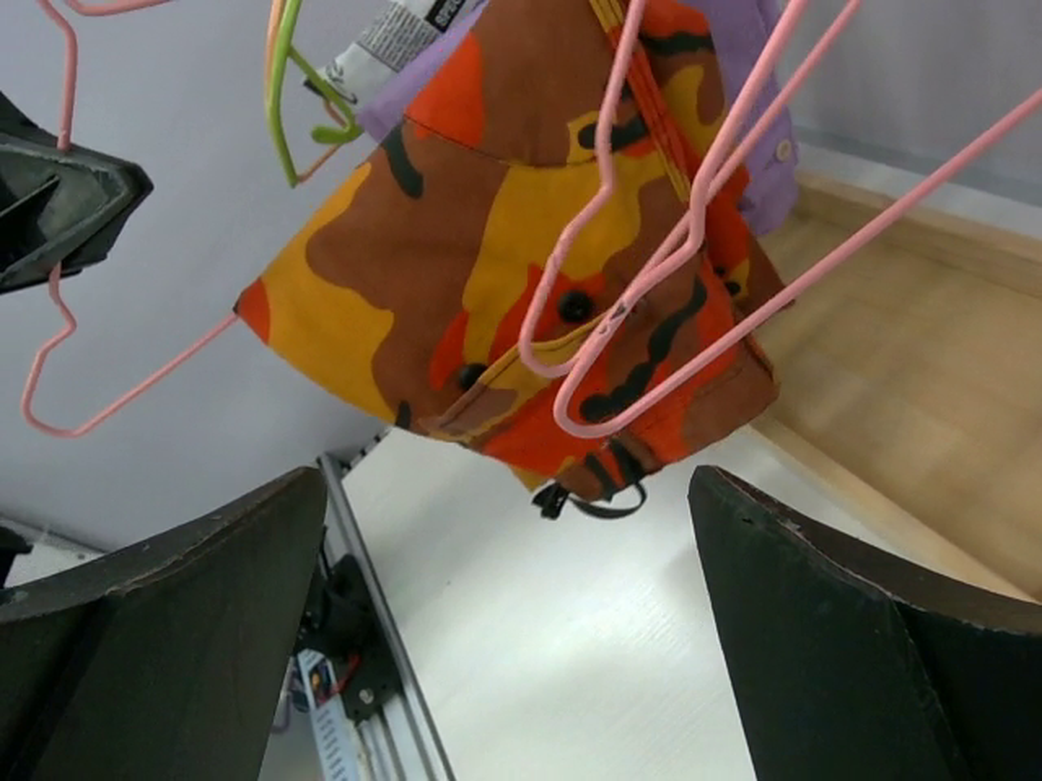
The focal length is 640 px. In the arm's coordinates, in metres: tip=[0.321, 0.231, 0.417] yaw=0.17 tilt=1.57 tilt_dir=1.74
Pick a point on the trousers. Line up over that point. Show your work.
Trousers: at (489, 244)
Where the gripper would land: (837, 761)
Offset right in the image: about -0.045 m
Offset up in the image: about 0.184 m
Image right, in the arm's axes = (cos(yaw), sin(yaw)) = (cos(0.17), sin(0.17)) = (0.986, 0.169)
Image up, in the arm's axes = (-sin(yaw), cos(yaw)) = (-0.169, 0.986)
Move = offset right * image right + offset up * image up = -0.045 * (0.986, 0.169) + 0.184 * (-0.169, 0.986) = (-0.075, 0.174) m
Target = tip + move = (0.321, 0.231) + (-0.075, 0.174) = (0.246, 0.405) m
Length of the move = sqrt((-0.075)^2 + 0.174^2) = 0.189 m
Lined up before the move (within 0.02 m)? 0.189 >= 0.02, so no
